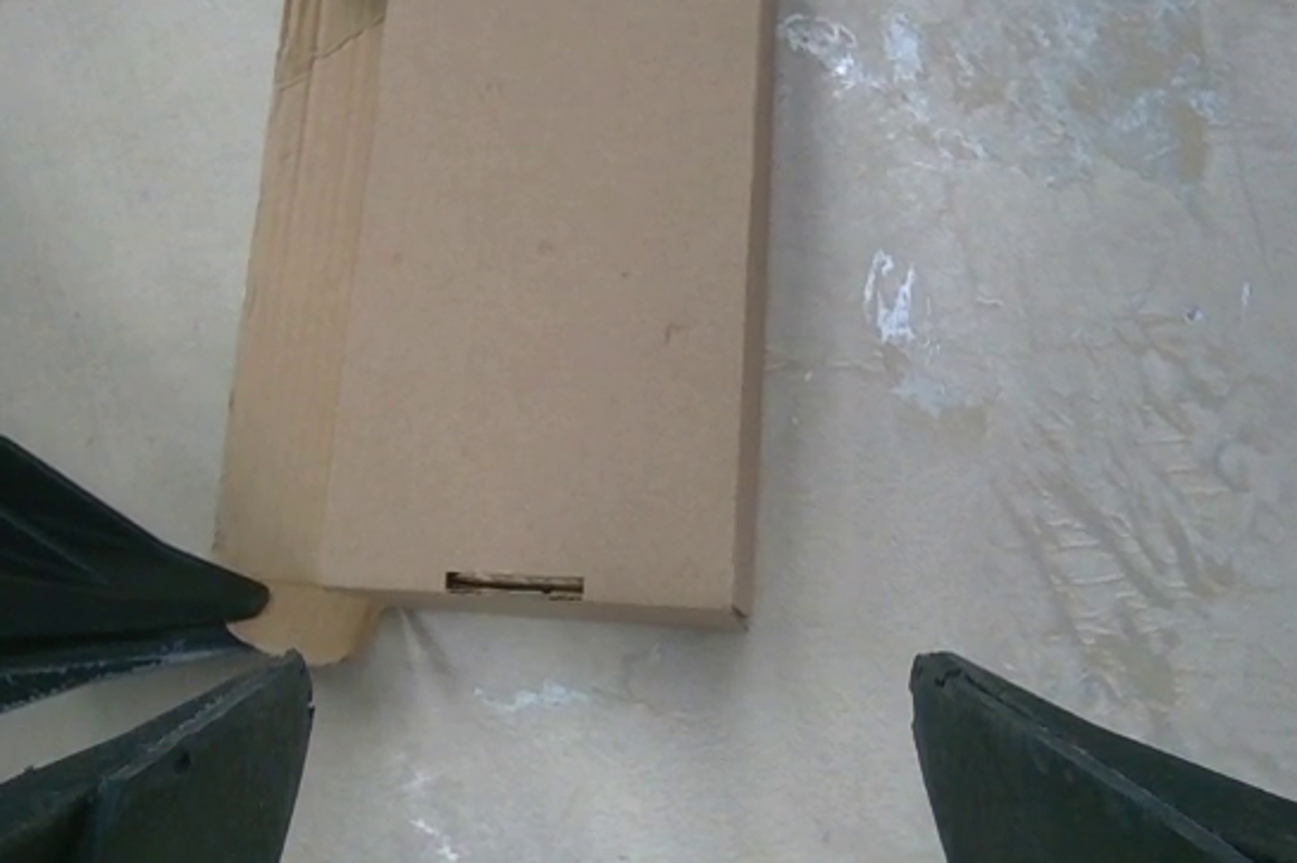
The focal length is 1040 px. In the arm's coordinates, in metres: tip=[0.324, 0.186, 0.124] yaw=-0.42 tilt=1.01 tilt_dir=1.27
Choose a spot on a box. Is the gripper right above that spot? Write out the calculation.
Box: pixel (497, 416)
Spot straight below the gripper: (691, 728)
Offset right in the image ≈ -0.036 m
Offset up in the image ≈ 0.065 m
Image right, in the arm's axes = (cos(yaw), sin(yaw)) = (cos(-0.42), sin(-0.42)) = (0.913, -0.408)
Image up, in the arm's axes = (-sin(yaw), cos(yaw)) = (0.408, 0.913)
Move = offset right * image right + offset up * image up = -0.036 * (0.913, -0.408) + 0.065 * (0.408, 0.913) = (-0.006, 0.074) m
Target = tip + move = (0.324, 0.186) + (-0.006, 0.074) = (0.318, 0.260) m
Length of the move = sqrt((-0.006)^2 + 0.074^2) = 0.074 m
Lined up (within 0.02 m)? 0.074 >= 0.02, so no
